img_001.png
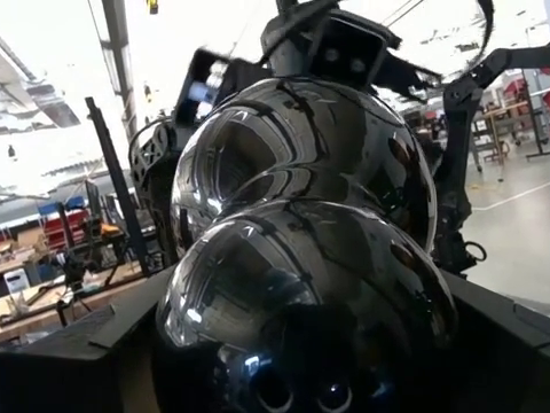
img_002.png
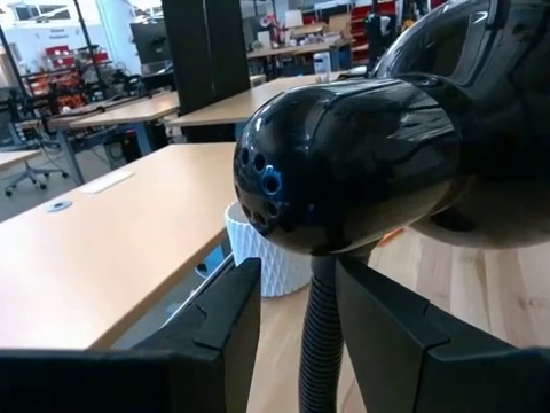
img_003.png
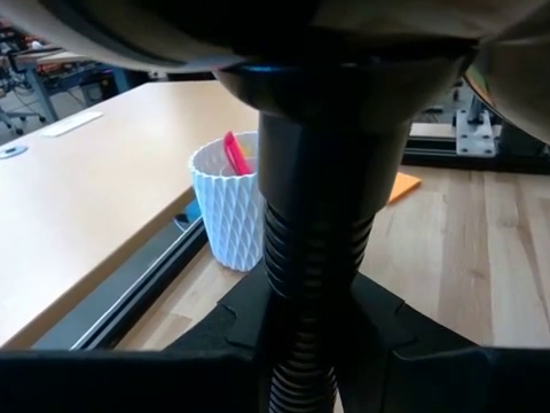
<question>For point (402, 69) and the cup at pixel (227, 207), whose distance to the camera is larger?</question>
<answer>The cup at pixel (227, 207)</answer>
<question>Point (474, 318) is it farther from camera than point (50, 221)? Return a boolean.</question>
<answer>False</answer>
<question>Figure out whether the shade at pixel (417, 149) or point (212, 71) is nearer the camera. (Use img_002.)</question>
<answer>The shade at pixel (417, 149)</answer>
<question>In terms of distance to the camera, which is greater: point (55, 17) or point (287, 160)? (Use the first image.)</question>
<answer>Point (55, 17)</answer>
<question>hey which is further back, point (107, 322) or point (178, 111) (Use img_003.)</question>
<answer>Point (178, 111)</answer>
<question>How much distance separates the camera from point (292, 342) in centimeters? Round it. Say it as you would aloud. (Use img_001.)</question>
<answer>Six centimetres</answer>
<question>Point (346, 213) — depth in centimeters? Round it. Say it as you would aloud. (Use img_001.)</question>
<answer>Eight centimetres</answer>
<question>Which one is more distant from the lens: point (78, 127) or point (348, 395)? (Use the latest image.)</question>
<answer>Point (78, 127)</answer>
